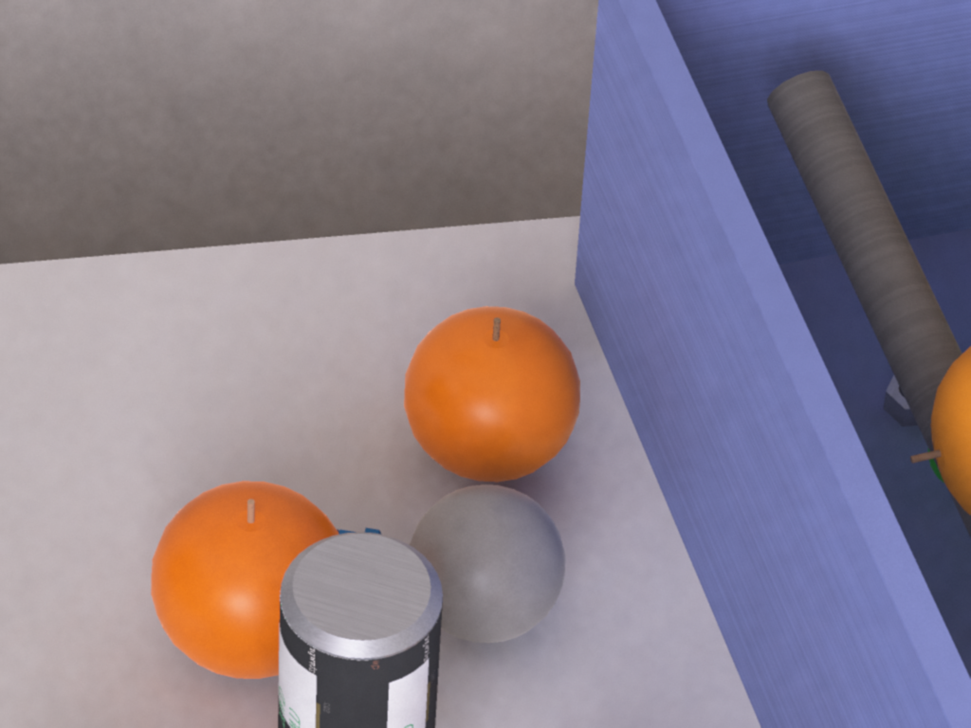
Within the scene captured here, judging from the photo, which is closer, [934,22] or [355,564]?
[355,564]

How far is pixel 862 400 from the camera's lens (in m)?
1.688

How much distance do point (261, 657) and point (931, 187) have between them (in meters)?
0.350

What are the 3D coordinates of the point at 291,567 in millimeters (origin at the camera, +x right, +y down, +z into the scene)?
(-63, 67, 1454)

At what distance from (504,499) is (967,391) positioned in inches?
7.15

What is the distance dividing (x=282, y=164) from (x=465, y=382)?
1.430ft

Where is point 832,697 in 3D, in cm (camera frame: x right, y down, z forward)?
(11.6, 11.2, 149.2)

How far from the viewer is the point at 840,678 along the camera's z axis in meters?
1.478

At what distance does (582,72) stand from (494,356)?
16.63 inches

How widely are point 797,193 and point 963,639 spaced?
0.198 m

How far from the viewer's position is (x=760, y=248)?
4.945 ft

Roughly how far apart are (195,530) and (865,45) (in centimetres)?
31.7

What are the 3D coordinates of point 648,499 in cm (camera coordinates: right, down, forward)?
(6.0, 5.0, 165.4)

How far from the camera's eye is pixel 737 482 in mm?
1555

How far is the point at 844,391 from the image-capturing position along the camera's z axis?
1691mm

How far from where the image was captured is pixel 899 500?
1655 mm

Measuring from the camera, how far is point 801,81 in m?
1.604

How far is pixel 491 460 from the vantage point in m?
1.624

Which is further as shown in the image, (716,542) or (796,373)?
(716,542)

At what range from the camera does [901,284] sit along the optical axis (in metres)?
1.573

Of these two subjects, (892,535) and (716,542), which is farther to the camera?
(716,542)
